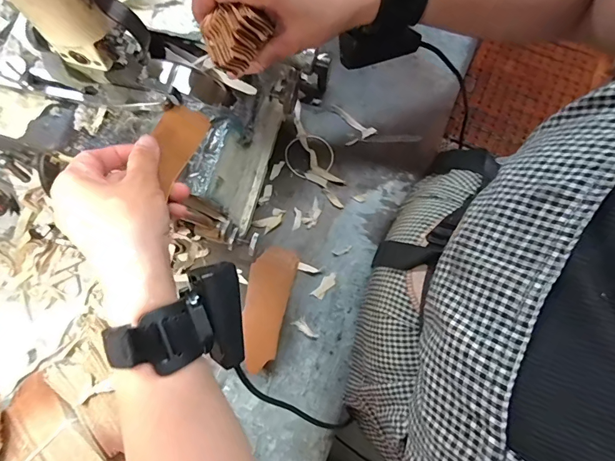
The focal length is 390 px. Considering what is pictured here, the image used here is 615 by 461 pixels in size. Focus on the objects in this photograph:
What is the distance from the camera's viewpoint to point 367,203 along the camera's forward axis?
0.46m

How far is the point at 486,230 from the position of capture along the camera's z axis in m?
0.21

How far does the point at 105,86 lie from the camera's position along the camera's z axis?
0.32 m

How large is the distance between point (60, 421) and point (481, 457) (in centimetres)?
36.3

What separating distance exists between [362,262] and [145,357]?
27.2 cm

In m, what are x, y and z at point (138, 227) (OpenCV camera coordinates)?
(-0.099, -0.002, 0.232)

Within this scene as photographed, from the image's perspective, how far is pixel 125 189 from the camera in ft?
0.80

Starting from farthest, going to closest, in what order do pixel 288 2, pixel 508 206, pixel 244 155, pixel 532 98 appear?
pixel 532 98 → pixel 244 155 → pixel 288 2 → pixel 508 206

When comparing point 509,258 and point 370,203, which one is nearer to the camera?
point 509,258

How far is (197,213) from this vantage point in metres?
0.34

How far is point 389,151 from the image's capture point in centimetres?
46.8

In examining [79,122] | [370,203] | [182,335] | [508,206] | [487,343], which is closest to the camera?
[487,343]

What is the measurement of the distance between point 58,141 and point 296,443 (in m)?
0.35

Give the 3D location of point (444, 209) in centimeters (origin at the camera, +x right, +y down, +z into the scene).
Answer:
(11.1, -1.7, 32.1)

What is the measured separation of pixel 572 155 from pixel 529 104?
57.0 centimetres

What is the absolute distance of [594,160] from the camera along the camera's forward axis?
0.606 feet

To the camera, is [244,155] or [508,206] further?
[244,155]

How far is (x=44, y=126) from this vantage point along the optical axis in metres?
0.32

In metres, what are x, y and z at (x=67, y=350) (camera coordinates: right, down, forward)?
(-0.249, 0.124, 0.409)

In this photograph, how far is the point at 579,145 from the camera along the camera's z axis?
19.5cm

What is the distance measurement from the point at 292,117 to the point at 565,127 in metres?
0.31

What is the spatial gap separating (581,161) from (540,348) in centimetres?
9.1

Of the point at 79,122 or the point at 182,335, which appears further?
the point at 79,122
